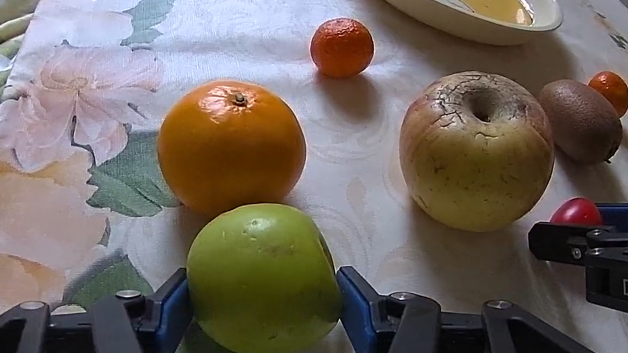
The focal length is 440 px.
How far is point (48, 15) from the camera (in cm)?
26.0
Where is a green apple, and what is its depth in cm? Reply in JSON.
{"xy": [263, 279], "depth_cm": 11.8}
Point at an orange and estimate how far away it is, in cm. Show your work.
Pixel: (230, 146)
Edge pixels: (159, 163), (301, 128)
Size in the image = sqrt((301 - 159)^2 + (163 - 128)^2) = 146 px
Actual size: about 5.6 cm
Distance = focal length * actual size / size in the image = 440 * 5.6 / 146 = 16.9 cm
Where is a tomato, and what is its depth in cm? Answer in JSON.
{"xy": [575, 211], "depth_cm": 17.8}
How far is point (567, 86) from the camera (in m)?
0.221
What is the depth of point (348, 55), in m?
0.230
